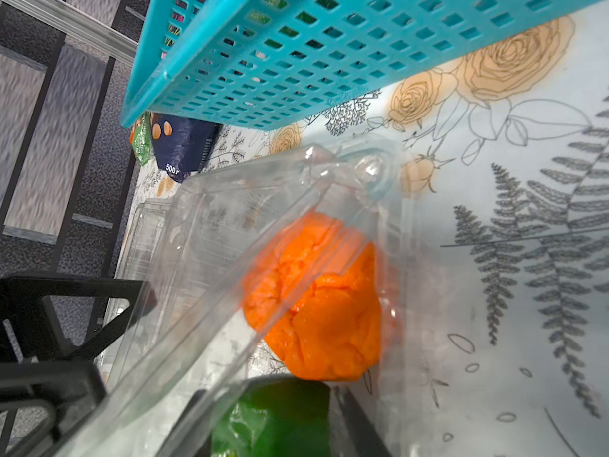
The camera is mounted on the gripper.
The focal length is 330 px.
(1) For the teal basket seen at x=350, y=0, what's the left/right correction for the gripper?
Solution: 27 mm right.
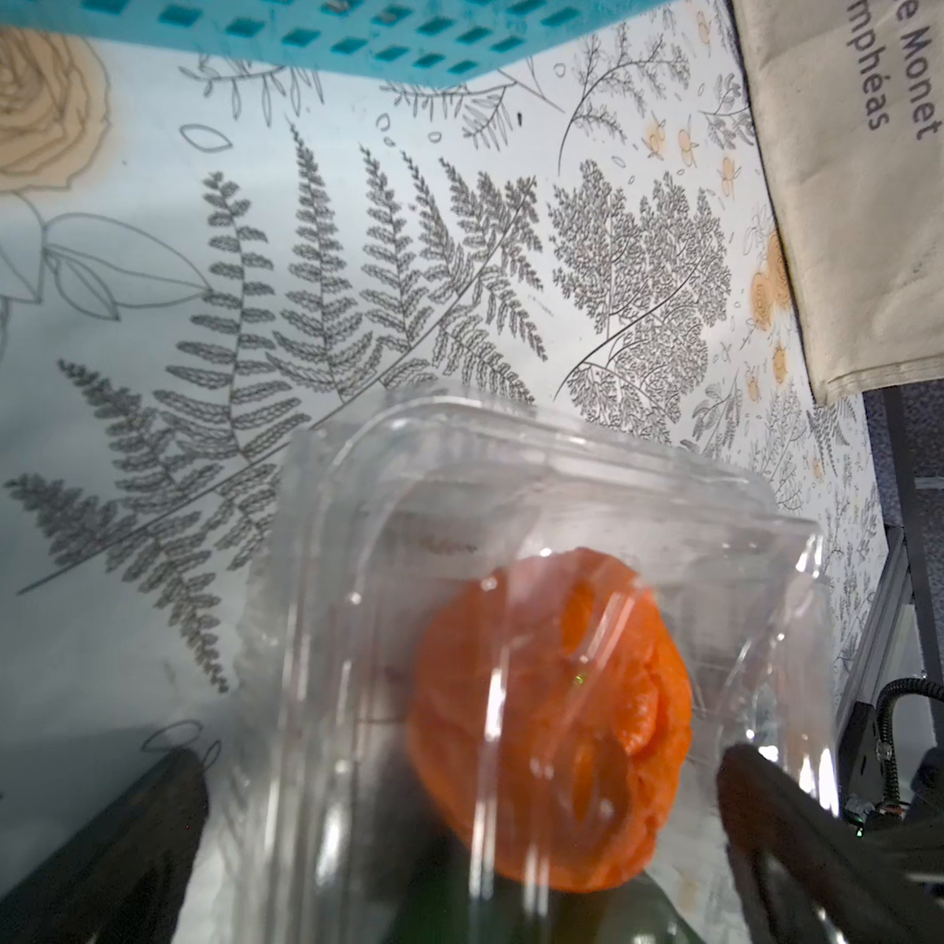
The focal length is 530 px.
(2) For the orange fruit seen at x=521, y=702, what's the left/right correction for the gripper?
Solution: 12 mm right.
